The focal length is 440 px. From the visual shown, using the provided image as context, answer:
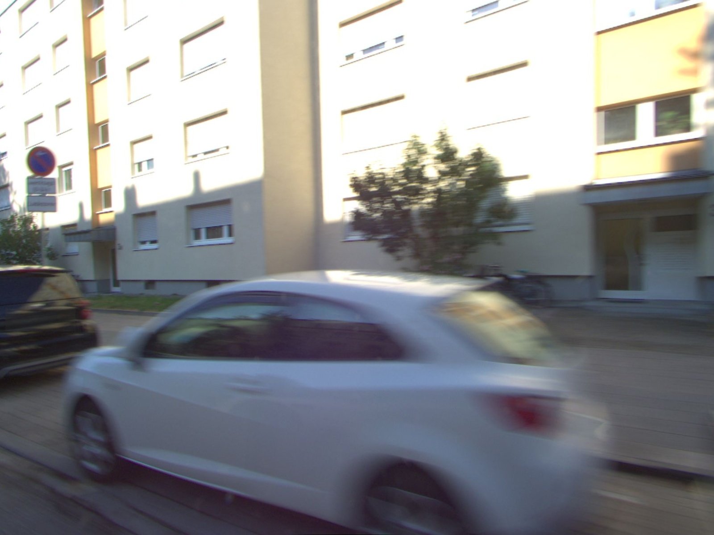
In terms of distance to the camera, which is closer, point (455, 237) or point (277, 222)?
point (455, 237)

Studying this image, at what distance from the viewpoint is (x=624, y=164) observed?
10.5 m

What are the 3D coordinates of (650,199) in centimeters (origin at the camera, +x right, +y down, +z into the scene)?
(620, -137, 948)

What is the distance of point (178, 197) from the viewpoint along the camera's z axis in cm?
1553

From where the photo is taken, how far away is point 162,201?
52.7 feet

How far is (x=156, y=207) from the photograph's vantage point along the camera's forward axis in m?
16.3

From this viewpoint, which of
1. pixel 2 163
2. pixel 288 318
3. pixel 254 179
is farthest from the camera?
pixel 2 163

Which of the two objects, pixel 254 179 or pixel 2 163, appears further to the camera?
pixel 2 163

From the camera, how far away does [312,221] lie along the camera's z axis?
15.0m

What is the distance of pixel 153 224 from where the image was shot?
1683 centimetres

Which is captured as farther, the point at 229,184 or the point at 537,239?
the point at 229,184

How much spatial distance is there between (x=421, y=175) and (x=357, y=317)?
7.90 metres

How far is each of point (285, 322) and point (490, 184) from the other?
827 centimetres

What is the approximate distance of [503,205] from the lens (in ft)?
33.1

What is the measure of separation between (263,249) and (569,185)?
8441mm

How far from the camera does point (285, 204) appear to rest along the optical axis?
547 inches

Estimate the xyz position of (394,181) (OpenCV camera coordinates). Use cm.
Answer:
(96, -216, 1157)

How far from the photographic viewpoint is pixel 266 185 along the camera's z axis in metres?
13.2

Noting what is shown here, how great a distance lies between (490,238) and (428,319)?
840cm

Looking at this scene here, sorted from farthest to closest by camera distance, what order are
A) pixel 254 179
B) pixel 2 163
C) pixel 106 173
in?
pixel 2 163
pixel 106 173
pixel 254 179

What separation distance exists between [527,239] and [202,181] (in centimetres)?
1040

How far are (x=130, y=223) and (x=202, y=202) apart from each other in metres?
4.71

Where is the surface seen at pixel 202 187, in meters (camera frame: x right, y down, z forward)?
(-5.26, -2.60, 14.76)
